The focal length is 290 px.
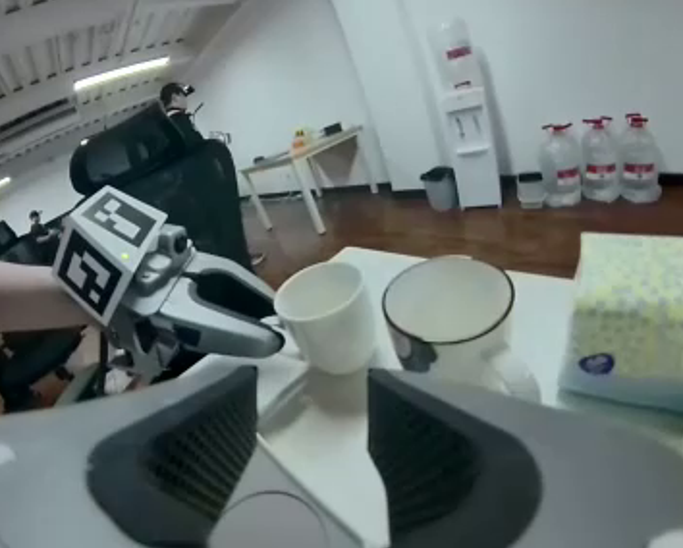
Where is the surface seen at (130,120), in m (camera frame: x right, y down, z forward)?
(-0.551, -0.387, 0.576)

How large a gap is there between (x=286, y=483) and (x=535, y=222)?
2066mm

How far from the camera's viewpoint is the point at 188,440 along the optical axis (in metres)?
0.071

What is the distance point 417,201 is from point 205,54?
3860mm

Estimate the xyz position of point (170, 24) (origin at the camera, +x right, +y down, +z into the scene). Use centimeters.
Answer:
(-237.7, -346.4, 275.4)

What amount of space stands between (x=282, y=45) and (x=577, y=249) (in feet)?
11.016

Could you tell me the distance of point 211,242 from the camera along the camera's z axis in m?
0.694

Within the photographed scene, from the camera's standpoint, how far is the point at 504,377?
134 millimetres

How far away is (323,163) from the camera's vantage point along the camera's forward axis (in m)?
3.403

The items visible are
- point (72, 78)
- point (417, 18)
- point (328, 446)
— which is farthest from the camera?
point (72, 78)

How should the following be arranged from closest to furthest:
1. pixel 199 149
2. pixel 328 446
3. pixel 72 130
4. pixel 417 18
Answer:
pixel 328 446, pixel 199 149, pixel 417 18, pixel 72 130

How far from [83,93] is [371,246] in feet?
17.295

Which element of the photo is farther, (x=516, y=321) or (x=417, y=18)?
(x=417, y=18)

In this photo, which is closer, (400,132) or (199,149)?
(199,149)

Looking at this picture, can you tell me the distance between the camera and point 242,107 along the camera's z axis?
3.544 m

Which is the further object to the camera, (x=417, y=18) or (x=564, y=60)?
(x=417, y=18)

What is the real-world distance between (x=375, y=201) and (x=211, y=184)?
2.423 metres

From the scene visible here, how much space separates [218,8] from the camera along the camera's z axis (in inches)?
105.24

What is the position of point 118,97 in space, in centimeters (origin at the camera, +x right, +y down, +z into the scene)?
(-408.9, -314.0, 381.5)

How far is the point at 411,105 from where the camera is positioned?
7.010 feet

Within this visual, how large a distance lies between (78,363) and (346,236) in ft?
8.010

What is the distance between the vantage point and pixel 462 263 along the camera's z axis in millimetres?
197

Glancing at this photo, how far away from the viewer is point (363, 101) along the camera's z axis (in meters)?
2.544
